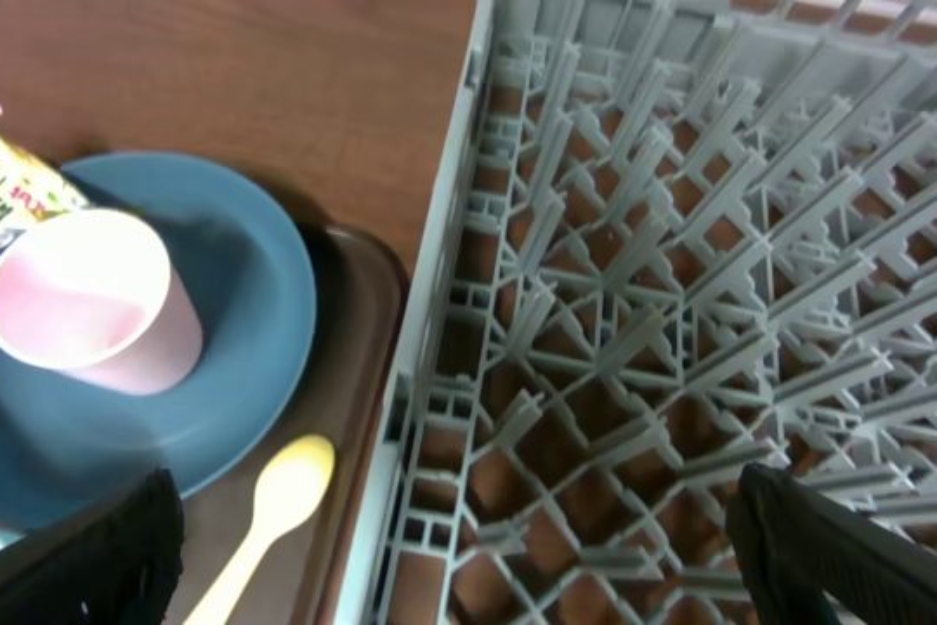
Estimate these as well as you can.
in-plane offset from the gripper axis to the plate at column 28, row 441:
0.218 meters left and 0.112 meters down
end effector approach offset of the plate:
0.162 meters
